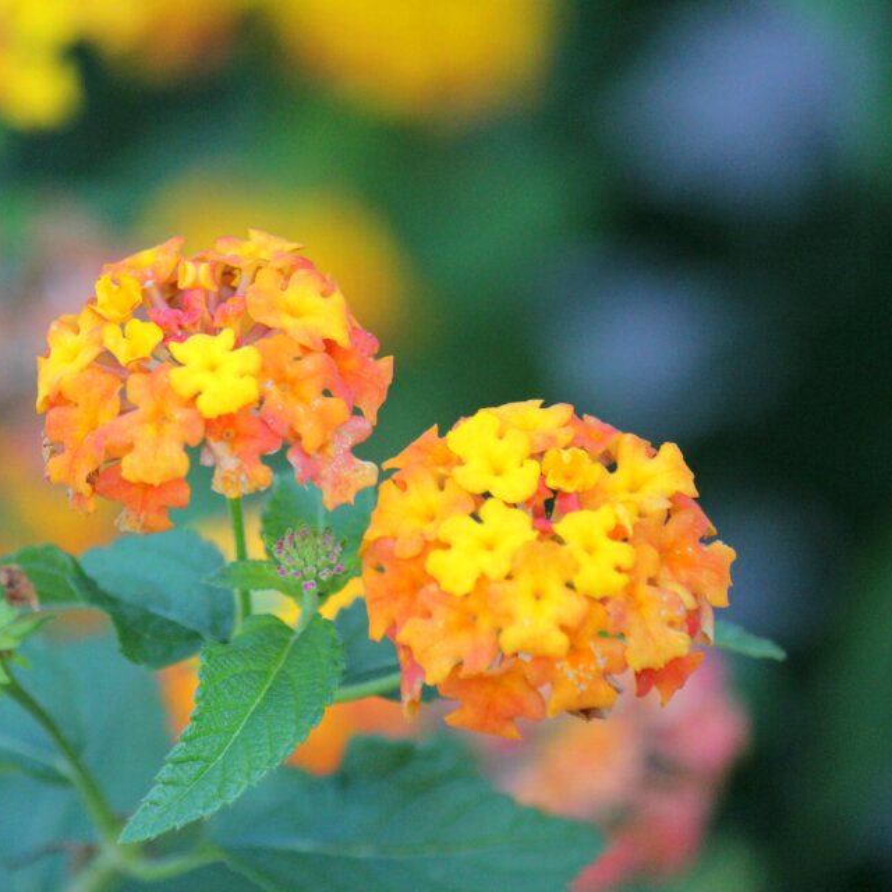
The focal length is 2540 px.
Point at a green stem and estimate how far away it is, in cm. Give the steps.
Location: (73, 767)
Opposite edges: (11, 675), (114, 845)
Size in pixels = sqrt((114 - 11)^2 + (845 - 675)^2) = 199 px
Physical size: about 1.9 cm
Distance from the camera = focal length * physical size / size in pixels = 2540 * 1.9 / 199 = 24.3 cm
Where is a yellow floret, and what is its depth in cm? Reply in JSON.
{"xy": [478, 547], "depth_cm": 21.6}
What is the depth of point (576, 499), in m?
0.223
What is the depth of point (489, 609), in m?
0.213
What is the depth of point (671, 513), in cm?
22.6
